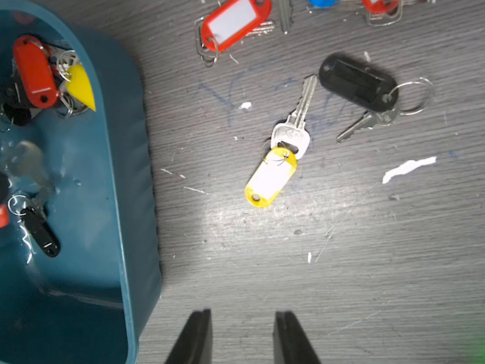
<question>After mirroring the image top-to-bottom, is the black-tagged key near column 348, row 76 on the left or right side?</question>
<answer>right</answer>
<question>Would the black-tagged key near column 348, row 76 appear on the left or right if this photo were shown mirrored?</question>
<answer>left</answer>
